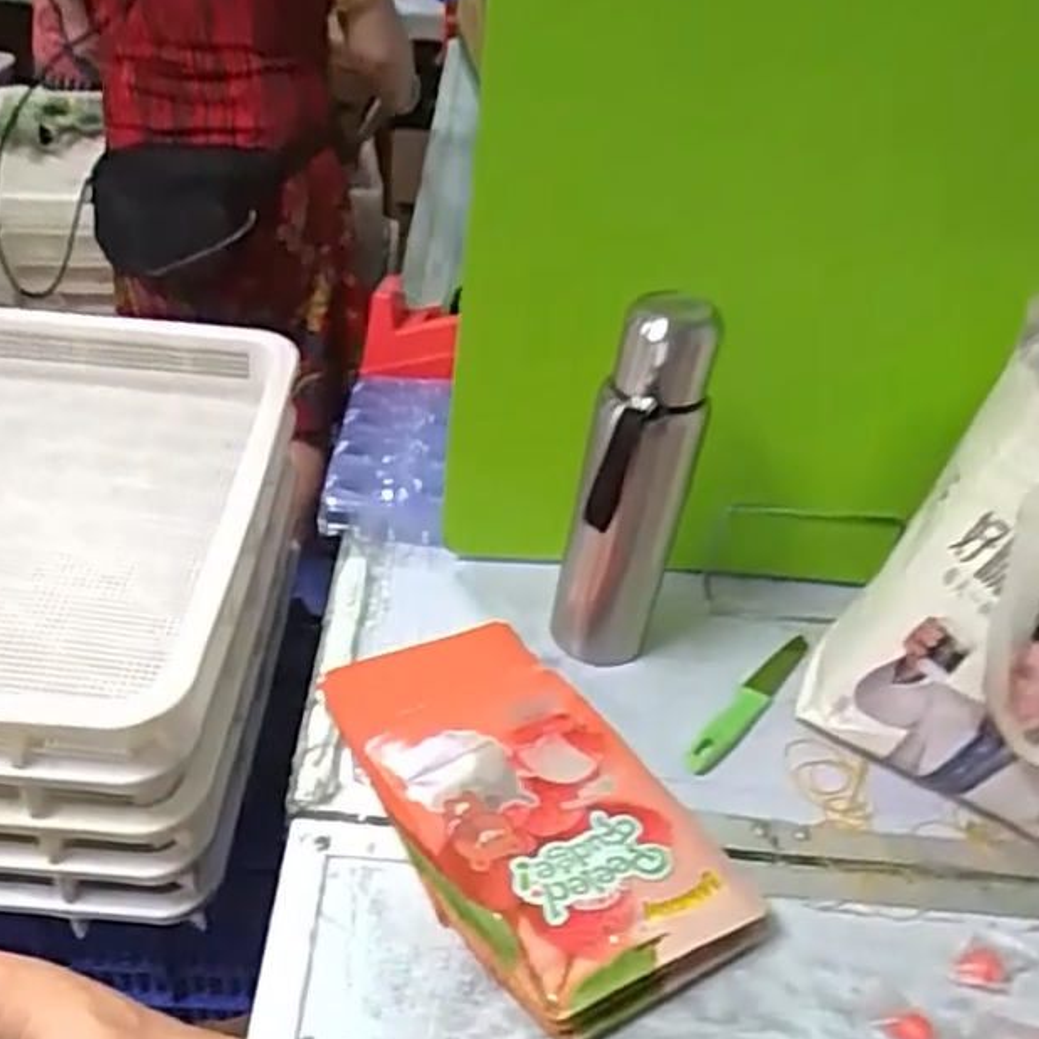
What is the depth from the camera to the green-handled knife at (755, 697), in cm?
75.2
